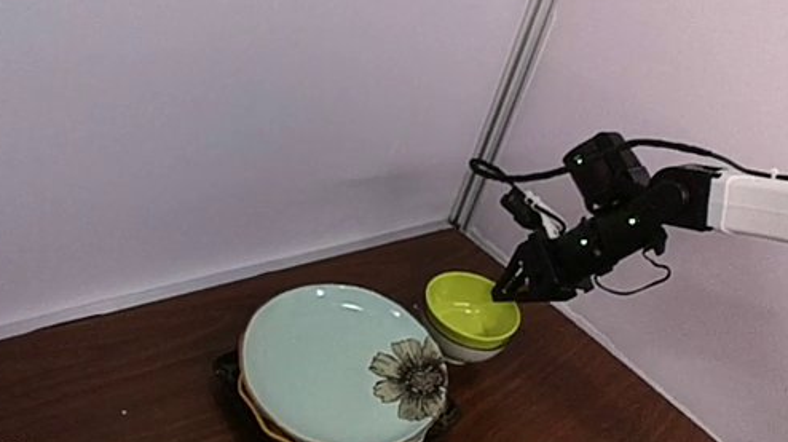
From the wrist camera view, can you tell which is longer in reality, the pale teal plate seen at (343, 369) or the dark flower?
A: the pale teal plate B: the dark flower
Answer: A
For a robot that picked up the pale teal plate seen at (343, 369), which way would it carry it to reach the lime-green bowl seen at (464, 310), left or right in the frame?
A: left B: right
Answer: B
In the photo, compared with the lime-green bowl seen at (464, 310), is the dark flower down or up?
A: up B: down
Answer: B
